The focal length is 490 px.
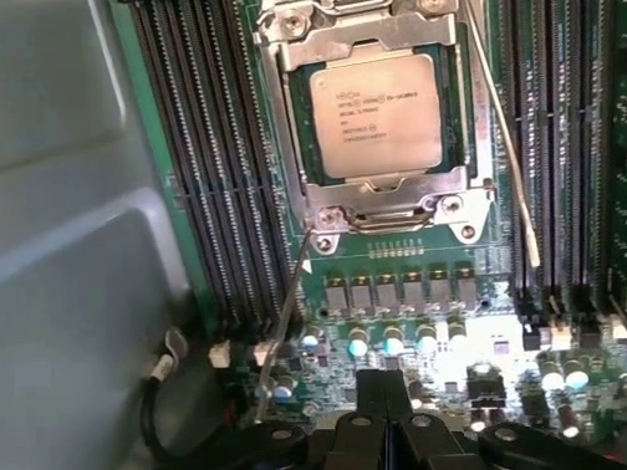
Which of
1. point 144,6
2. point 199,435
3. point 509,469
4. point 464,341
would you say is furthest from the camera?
point 199,435

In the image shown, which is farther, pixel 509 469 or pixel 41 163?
pixel 41 163

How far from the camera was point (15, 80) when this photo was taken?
143mm

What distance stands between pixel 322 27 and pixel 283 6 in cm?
1.5

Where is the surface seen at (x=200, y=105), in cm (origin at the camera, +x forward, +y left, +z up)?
(18.6, 4.2, 4.9)

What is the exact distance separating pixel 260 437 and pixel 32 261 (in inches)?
3.47

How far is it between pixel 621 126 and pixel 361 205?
0.293ft

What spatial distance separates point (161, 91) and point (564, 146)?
14.7 centimetres

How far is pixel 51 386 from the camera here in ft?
0.47

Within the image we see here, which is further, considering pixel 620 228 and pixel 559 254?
pixel 559 254

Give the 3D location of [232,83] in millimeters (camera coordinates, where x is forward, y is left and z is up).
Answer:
(181, 30, 55)

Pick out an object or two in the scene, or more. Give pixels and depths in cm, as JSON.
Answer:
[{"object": "green motherboard", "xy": [444, 341], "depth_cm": 20.2}, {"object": "cpu", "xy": [376, 116], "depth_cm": 16.8}]

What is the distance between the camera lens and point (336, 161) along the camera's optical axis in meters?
0.18

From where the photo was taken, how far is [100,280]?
6.70 inches

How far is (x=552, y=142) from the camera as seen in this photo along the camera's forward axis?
0.16 meters

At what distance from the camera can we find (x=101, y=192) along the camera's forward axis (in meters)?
0.17

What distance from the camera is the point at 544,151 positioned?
0.16 metres

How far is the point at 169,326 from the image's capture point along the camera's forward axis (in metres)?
0.21
